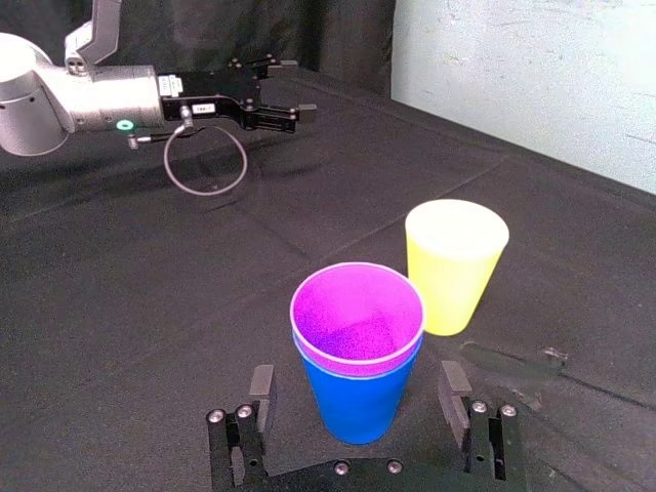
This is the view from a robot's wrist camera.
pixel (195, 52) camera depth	75.4 centimetres
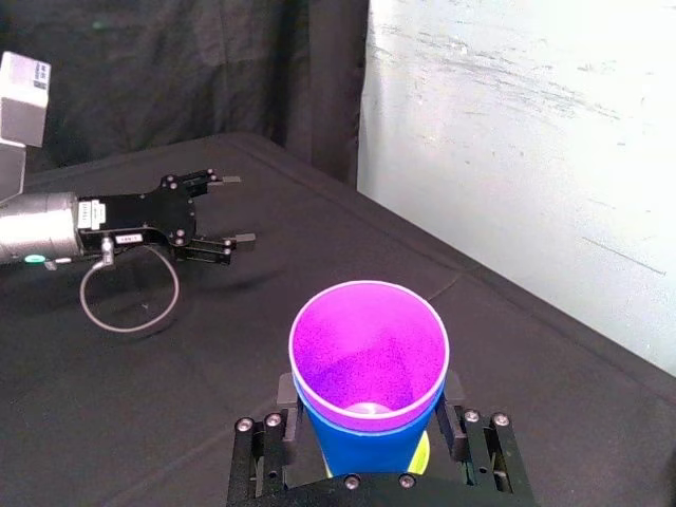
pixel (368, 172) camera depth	105.0 centimetres
